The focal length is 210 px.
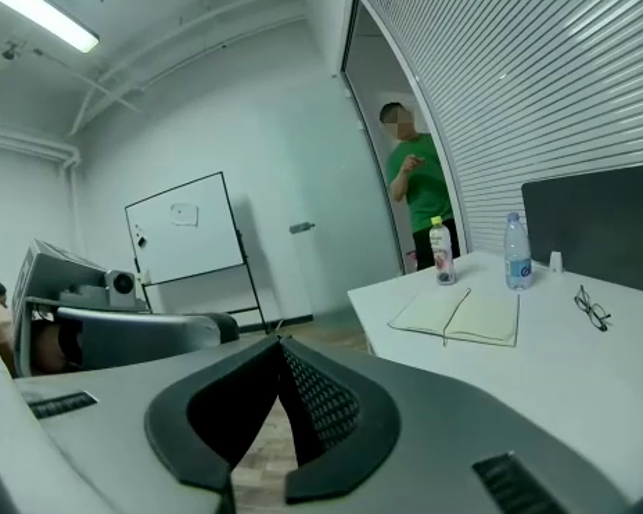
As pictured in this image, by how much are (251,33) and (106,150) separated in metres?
2.443

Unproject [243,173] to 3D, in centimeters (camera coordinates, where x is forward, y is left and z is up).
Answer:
(191.6, 78.3, 84.4)

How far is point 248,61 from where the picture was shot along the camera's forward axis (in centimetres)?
166.4

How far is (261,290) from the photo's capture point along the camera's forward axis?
7.079ft

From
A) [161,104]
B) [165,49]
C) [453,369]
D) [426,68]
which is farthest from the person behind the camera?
[161,104]

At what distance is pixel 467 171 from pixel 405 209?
1.289 meters

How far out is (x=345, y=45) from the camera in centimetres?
121.4

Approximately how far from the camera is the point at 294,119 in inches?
65.52

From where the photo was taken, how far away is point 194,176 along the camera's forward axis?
187.1 cm

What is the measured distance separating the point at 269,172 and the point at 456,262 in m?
1.776

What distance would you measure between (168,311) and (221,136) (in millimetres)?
2080

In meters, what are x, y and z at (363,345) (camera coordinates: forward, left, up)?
(1.720, -0.359, -0.731)

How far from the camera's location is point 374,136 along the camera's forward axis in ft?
5.905

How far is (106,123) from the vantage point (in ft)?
5.163

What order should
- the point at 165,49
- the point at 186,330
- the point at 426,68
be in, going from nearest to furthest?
the point at 186,330
the point at 426,68
the point at 165,49

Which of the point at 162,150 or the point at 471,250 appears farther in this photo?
the point at 162,150

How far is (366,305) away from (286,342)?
62.3cm

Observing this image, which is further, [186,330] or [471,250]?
[471,250]

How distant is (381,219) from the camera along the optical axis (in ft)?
6.131

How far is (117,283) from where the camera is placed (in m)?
0.125

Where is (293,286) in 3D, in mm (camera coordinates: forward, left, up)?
(2172, 289, -306)

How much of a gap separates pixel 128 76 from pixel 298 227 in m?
2.800

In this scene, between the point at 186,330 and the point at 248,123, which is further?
the point at 248,123
